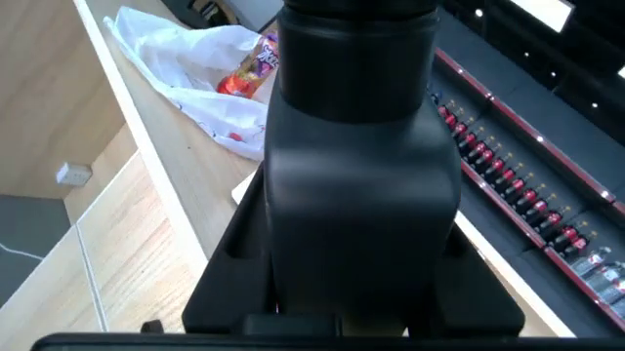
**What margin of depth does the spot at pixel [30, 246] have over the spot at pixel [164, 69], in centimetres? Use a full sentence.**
Compared with the spot at pixel [164, 69], the spot at pixel [30, 246] is farther from the lens by 59.0 cm.

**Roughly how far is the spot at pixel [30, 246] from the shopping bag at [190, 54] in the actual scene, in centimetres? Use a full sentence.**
A straight line from the spot at pixel [30, 246] to the shopping bag at [190, 54] would be 99.9 cm long.

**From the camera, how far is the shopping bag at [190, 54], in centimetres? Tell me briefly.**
The shopping bag at [190, 54] sits 49.7 cm from the camera.

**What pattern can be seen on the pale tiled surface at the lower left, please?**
A light wood-grain pattern

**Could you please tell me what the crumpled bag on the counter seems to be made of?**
It seems to be made of thin plastic.

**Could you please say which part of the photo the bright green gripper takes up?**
The gripper is black, and it fills the centre.

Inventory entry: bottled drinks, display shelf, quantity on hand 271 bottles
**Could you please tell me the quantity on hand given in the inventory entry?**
271 bottles

